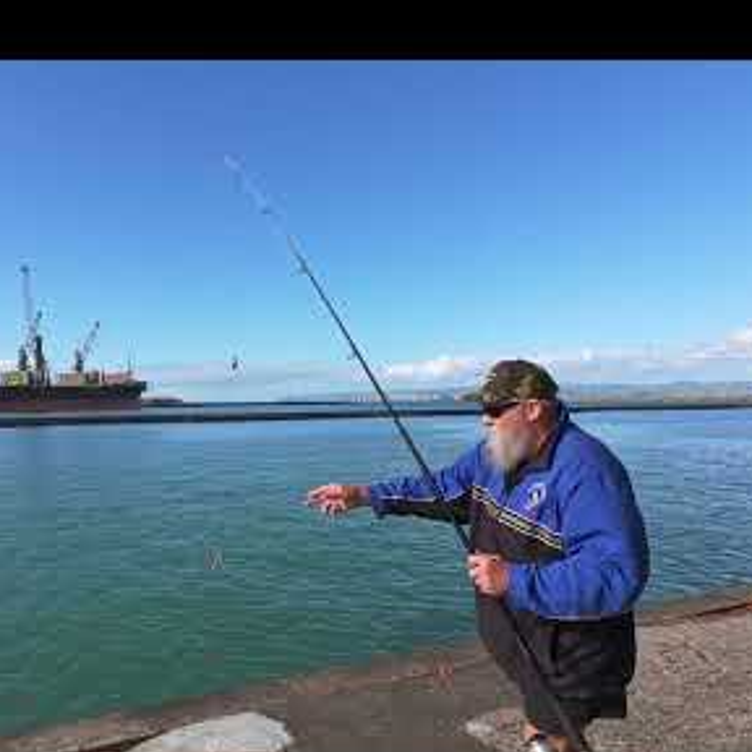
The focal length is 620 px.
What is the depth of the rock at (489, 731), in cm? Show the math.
Edges: (465, 733), (521, 719)
Real span ≈ 32.9 cm
Span in pixels = √((521 - 465)² + (733 - 719)²) = 58 px
Depth = focal length × real span / span in pixels = 620 × 32.9 / 58 = 351.7 cm
